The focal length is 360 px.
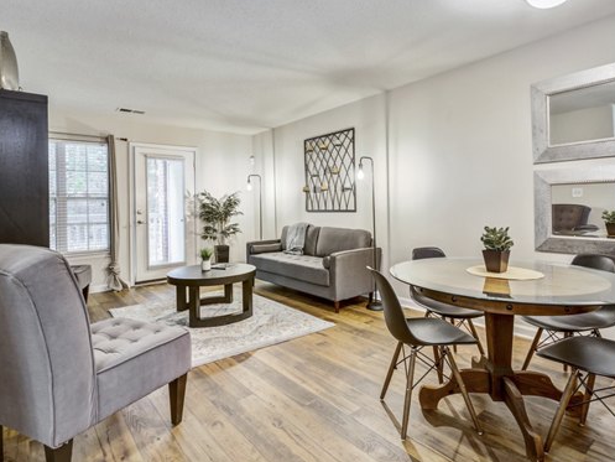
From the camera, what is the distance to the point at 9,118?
1.94m

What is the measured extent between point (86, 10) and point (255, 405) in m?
2.79

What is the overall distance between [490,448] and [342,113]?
4.11 m

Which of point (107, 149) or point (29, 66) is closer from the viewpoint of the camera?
point (29, 66)

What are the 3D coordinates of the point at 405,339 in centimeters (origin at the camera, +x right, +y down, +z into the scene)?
(50, 55, 181)

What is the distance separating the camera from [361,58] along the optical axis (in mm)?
3257

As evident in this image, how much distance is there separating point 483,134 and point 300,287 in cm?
261

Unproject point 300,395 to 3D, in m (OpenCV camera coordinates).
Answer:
(-0.04, 1.01, 2.24)

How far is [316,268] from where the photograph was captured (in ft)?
13.5

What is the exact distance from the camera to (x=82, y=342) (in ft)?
4.70

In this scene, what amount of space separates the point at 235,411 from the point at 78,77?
3576 mm

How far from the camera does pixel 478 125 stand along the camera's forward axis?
331 cm

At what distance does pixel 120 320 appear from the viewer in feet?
6.98

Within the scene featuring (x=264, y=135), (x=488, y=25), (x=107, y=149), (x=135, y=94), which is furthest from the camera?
(x=264, y=135)

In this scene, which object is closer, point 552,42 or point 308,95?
point 552,42

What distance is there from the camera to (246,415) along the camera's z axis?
6.71 feet

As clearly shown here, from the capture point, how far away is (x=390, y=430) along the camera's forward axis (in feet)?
6.03

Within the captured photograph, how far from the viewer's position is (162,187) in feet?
18.9

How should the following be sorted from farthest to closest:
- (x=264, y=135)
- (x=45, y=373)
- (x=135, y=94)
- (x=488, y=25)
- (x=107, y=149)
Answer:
(x=264, y=135) → (x=107, y=149) → (x=135, y=94) → (x=488, y=25) → (x=45, y=373)

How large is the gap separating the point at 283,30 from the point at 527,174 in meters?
2.31

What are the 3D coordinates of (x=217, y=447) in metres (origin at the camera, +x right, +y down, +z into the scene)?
(-0.43, 1.04, 1.77)

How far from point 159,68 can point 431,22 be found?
8.20 feet
